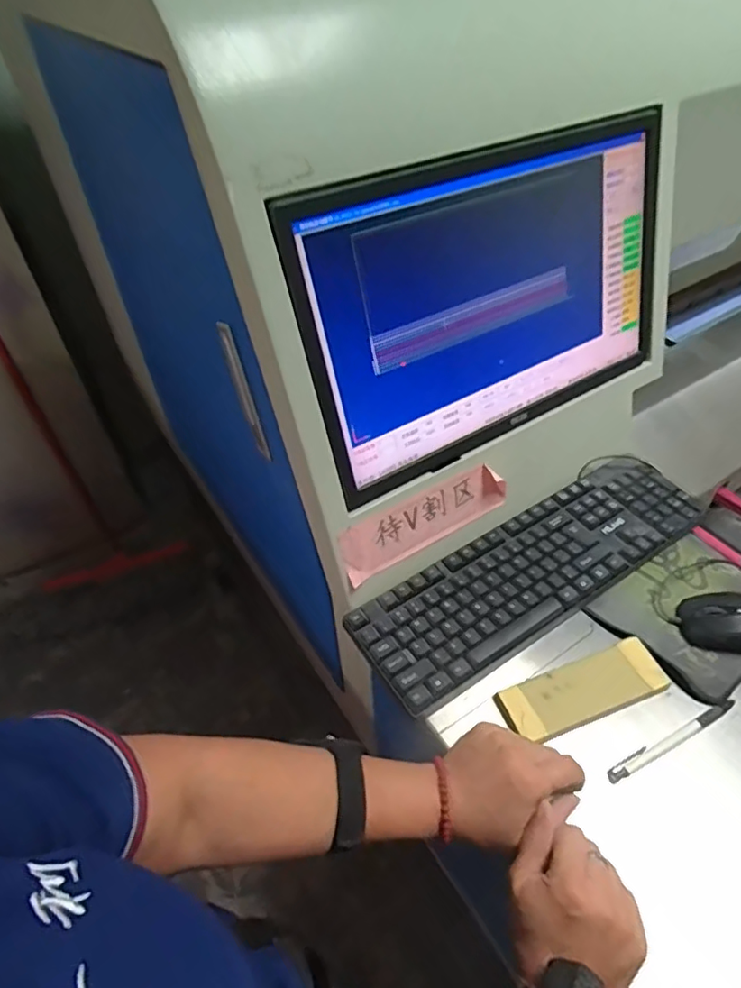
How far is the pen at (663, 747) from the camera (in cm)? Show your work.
Edge pixels: (608, 779), (734, 702)
Physical span across the view ≈ 12.8 cm
Span in pixels = √((734 − 608)² + (779 − 702)²) = 148 px
Focal length ≈ 550 px
Distance from the camera = focal length × physical span / span in pixels = 550 × 12.8 / 148 = 47.6 cm
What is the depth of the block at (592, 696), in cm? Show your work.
Edge pixels: (506, 726), (656, 661)
Physical span across the view ≈ 14.9 cm
Span in pixels = √((656 − 506)² + (726 − 661)²) = 163 px
Distance from the camera = focal length × physical span / span in pixels = 550 × 14.9 / 163 = 50.3 cm
